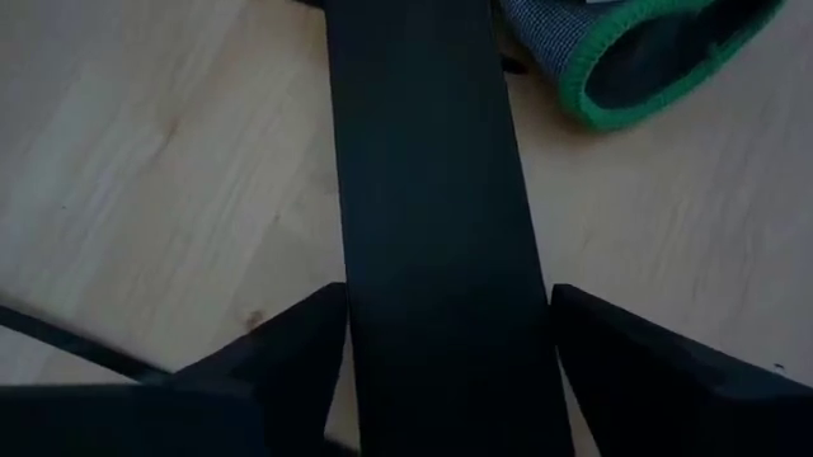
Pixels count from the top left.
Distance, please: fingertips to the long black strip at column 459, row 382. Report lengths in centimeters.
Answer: Something like 2.2 cm.
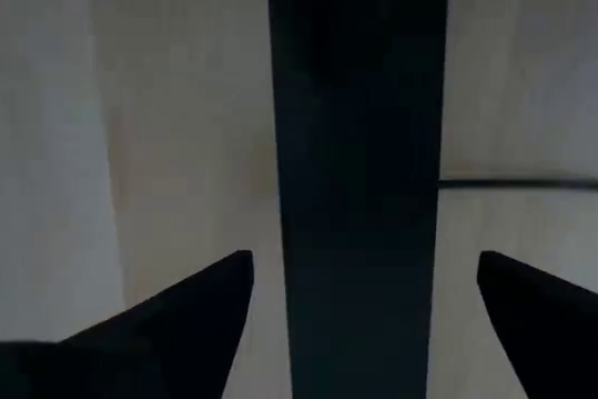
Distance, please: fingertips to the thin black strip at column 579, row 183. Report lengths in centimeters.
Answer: Something like 12.6 cm.
